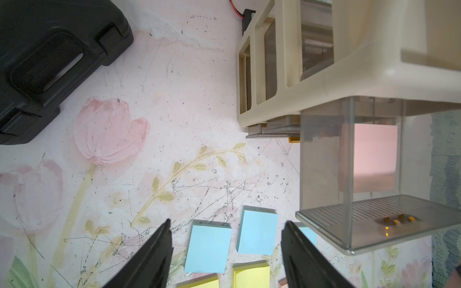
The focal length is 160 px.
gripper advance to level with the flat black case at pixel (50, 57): 18.7 cm
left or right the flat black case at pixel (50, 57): left
